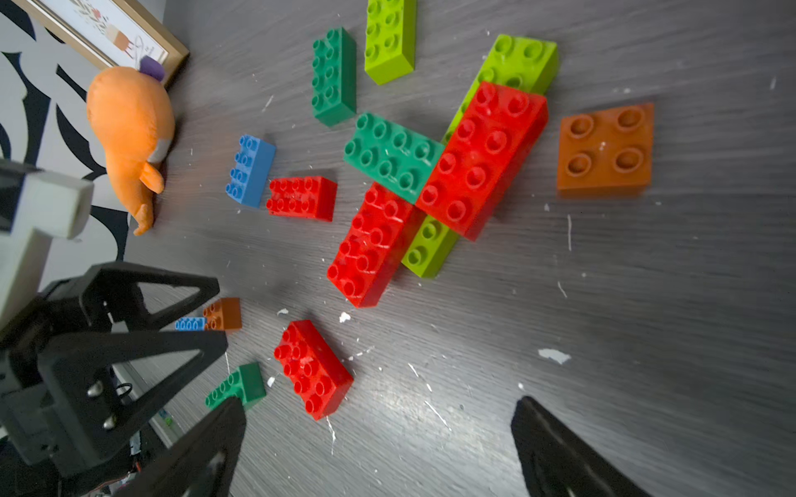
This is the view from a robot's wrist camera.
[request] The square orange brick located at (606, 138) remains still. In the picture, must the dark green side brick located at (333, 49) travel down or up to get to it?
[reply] down
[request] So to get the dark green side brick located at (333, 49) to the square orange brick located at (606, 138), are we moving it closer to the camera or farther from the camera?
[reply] closer
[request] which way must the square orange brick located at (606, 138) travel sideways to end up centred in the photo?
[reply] left
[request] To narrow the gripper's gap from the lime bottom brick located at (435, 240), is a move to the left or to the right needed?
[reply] right
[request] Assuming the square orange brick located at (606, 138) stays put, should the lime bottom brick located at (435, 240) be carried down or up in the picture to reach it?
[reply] up
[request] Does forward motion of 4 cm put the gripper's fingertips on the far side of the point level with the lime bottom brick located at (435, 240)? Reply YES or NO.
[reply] NO
